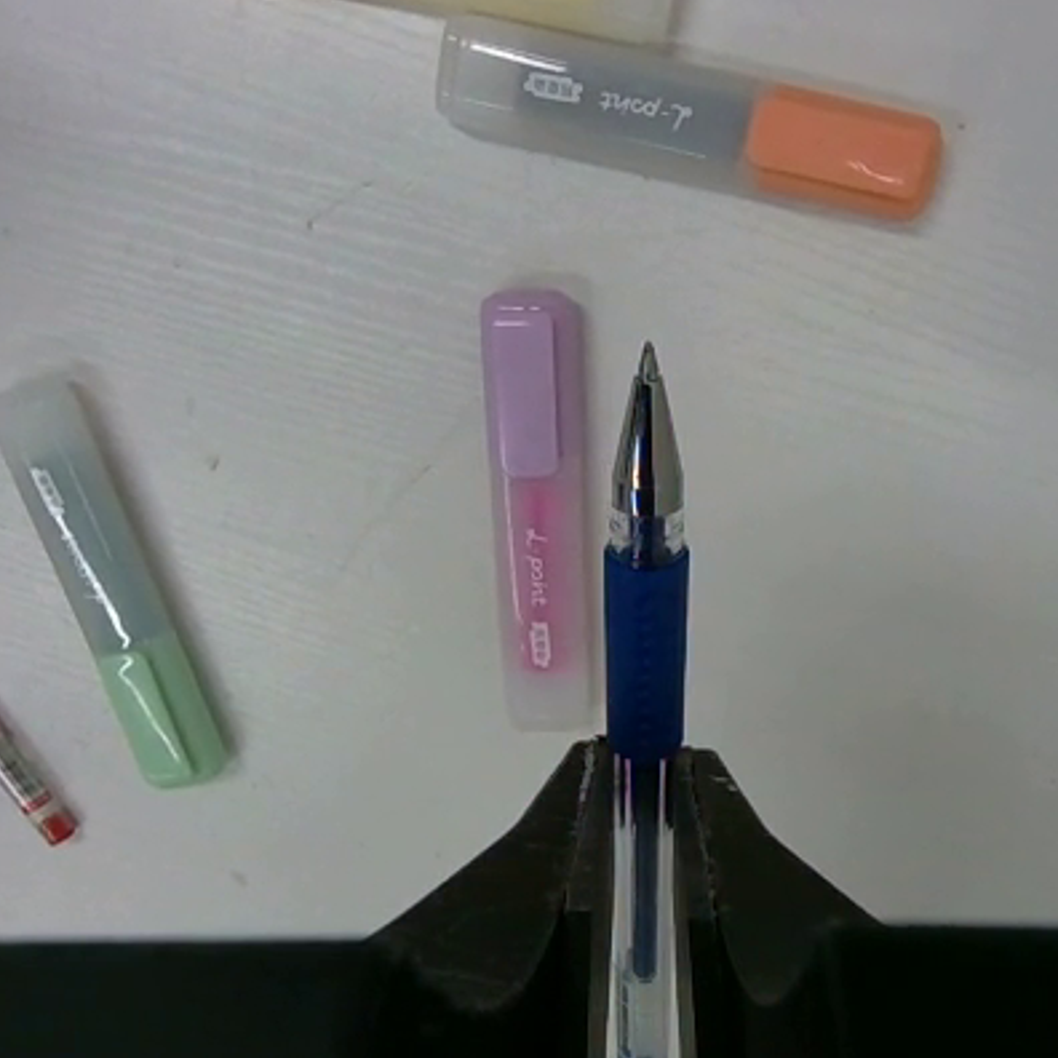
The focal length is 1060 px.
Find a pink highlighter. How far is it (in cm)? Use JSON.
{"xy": [530, 329], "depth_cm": 25.5}
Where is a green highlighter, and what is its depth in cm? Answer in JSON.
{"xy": [38, 423], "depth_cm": 27.3}
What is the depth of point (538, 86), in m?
0.24
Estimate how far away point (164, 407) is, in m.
0.28
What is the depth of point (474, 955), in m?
0.08
